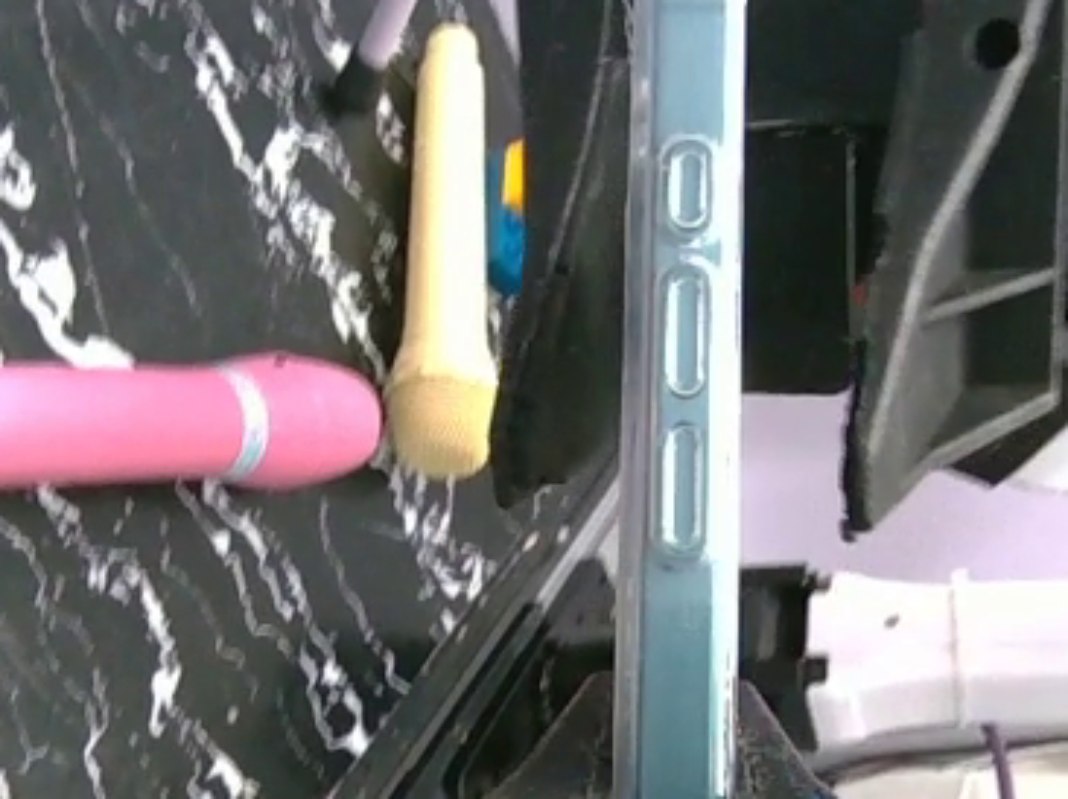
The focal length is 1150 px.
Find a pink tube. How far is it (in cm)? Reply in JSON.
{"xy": [264, 421], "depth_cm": 36.7}
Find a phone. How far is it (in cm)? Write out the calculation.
Position in the image: (681, 438)
Edges: (619, 578), (736, 579)
Size in pixels = sqrt((736 - 619)^2 + (579 - 578)^2) = 117 px
Actual size: about 1.1 cm
Distance from the camera = focal length * actual size / size in pixels = 1150 * 1.1 / 117 = 10.8 cm
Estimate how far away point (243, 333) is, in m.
0.421
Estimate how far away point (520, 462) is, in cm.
16.9
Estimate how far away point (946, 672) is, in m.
0.489
